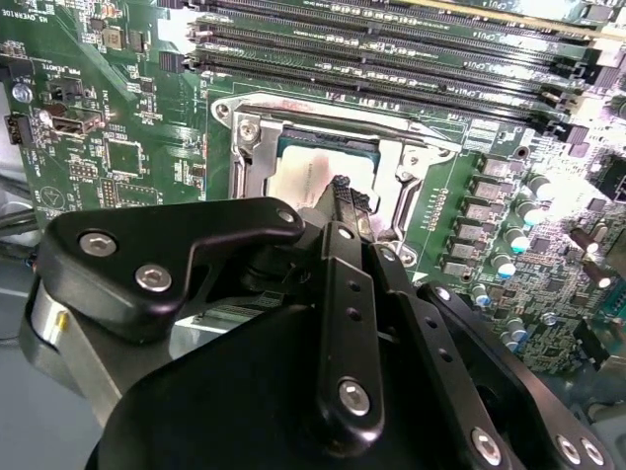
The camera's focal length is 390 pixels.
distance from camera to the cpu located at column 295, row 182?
I'd say 16.9 cm.

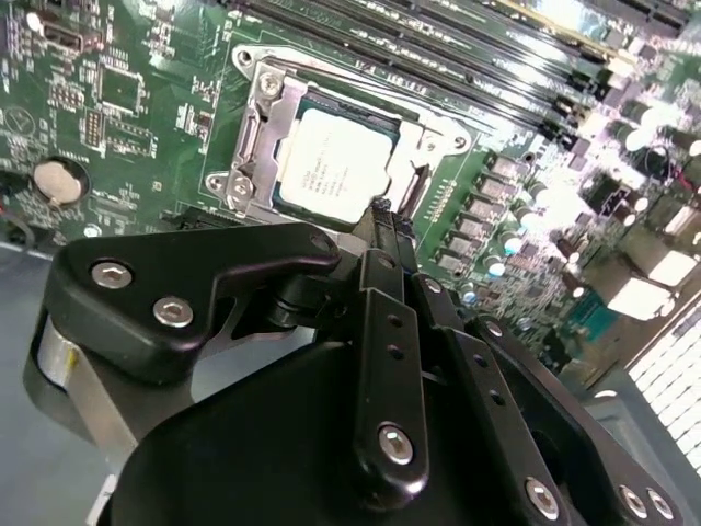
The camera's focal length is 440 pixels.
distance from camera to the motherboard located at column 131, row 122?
I'd say 18.3 cm.

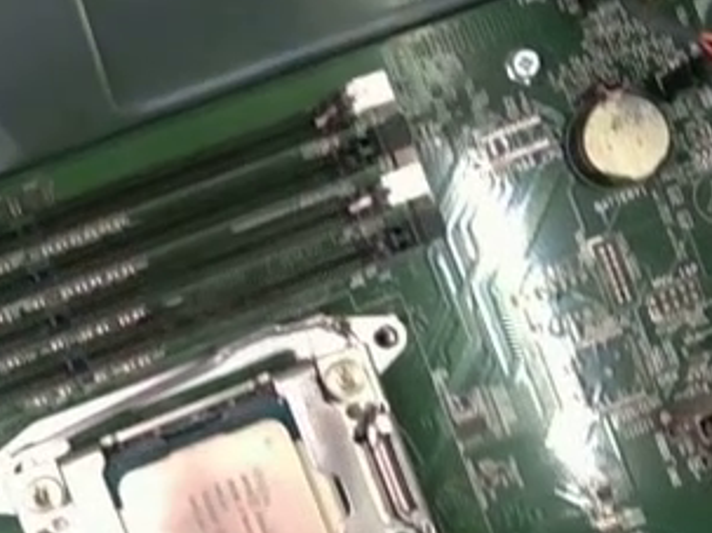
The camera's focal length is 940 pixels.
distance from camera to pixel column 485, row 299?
I'd say 21.5 cm.

